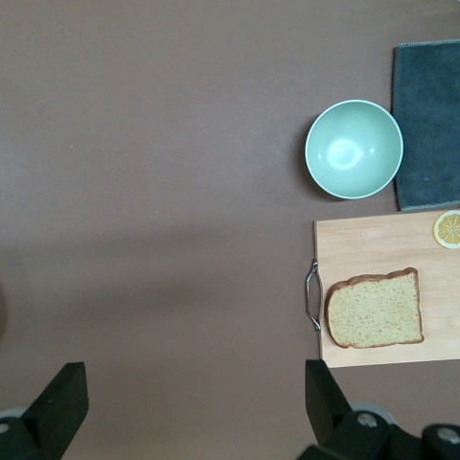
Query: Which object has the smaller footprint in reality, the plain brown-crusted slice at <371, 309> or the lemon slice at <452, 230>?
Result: The lemon slice.
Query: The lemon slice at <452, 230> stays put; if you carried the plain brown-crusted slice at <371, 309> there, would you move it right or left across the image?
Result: Right.
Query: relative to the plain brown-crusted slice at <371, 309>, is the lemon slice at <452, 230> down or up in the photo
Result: Up.
